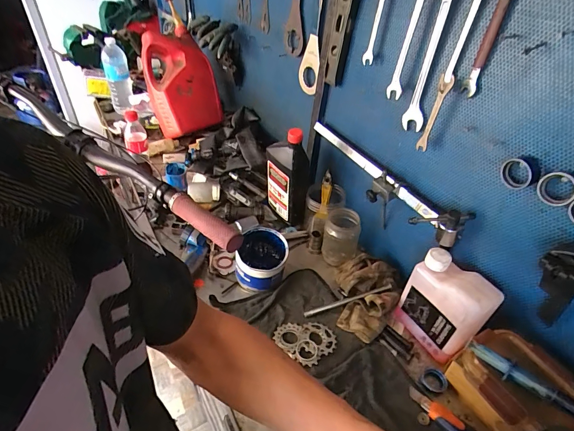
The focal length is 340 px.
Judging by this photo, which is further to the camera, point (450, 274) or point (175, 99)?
point (175, 99)

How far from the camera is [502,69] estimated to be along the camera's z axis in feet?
1.459

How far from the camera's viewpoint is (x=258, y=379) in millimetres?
365

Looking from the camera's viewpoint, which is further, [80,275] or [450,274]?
[450,274]

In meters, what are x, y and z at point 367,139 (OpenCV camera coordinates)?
(0.162, -0.152, 0.688)

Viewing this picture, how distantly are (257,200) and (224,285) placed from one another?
254 millimetres

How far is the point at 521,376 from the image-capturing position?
1.431ft

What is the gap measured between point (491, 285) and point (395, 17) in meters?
0.453

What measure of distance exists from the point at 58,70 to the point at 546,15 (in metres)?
2.066

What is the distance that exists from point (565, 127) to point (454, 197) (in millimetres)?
172

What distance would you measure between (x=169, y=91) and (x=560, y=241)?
1.005 meters

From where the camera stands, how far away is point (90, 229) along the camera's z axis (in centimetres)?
22.7

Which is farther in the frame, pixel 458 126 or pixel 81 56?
pixel 81 56

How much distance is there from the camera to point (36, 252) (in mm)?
196

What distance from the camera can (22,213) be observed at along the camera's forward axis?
19.4 centimetres

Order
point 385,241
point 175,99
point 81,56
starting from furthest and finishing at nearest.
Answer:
point 81,56 → point 175,99 → point 385,241

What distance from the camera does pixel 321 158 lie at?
82.3 cm

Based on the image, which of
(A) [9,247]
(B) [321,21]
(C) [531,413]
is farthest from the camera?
(B) [321,21]

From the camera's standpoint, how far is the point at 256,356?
14.63 inches

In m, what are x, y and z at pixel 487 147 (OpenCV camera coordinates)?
(0.283, -0.096, 0.487)

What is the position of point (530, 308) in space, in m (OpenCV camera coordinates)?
(0.349, 0.133, 0.489)

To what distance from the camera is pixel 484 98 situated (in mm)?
478

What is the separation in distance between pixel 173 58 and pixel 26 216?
0.970 meters
